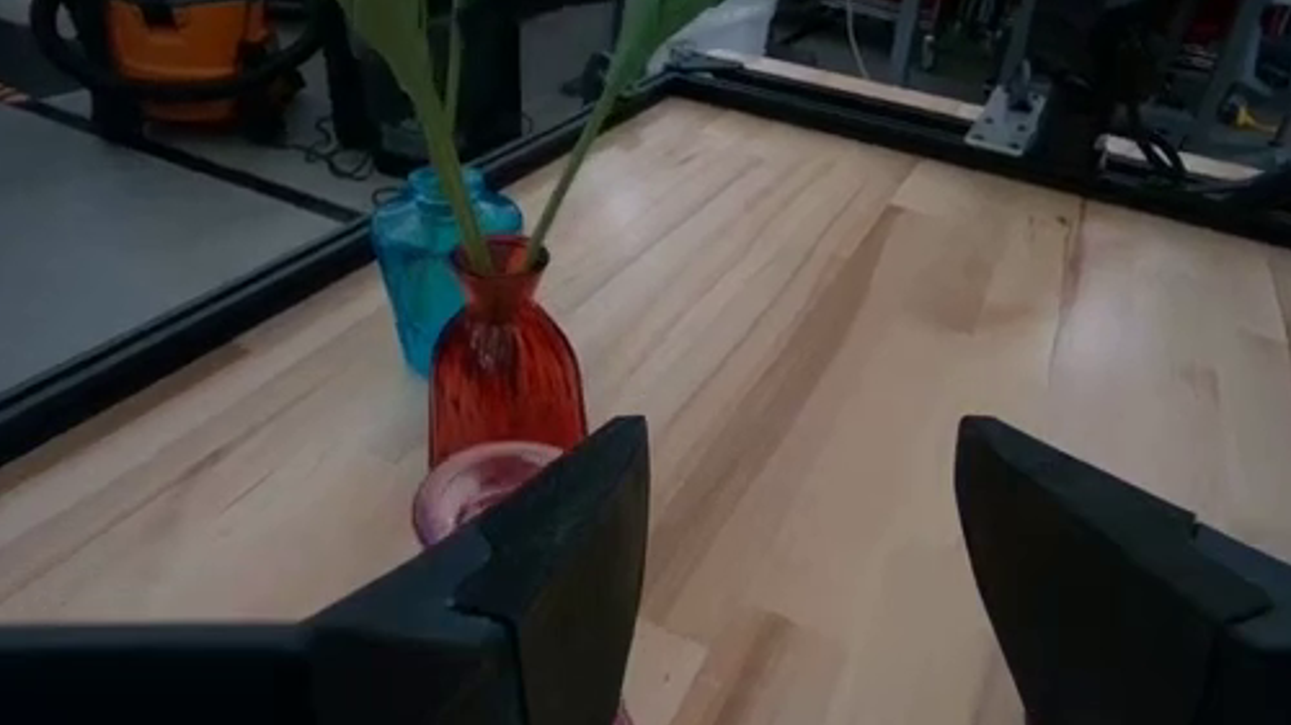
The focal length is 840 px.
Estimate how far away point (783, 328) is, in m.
0.490
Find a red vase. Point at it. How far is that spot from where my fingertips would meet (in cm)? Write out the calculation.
Where the fingertips would meet: at (811, 461), depth ≈ 11.0 cm
Red vase: at (504, 370), depth ≈ 32.0 cm
Ahead = object depth − fingertip depth = 32.0 − 11.0 = 21.0 cm
Right of the fingertips ≈ -9.8 cm
Down from the fingertips ≈ 0.2 cm
Distance = √(ahead² + right² + down²) = √(21.0² + (-9.8)² + 0.2²) = 23.2 cm
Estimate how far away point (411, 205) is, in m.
0.391
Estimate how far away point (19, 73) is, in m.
2.774
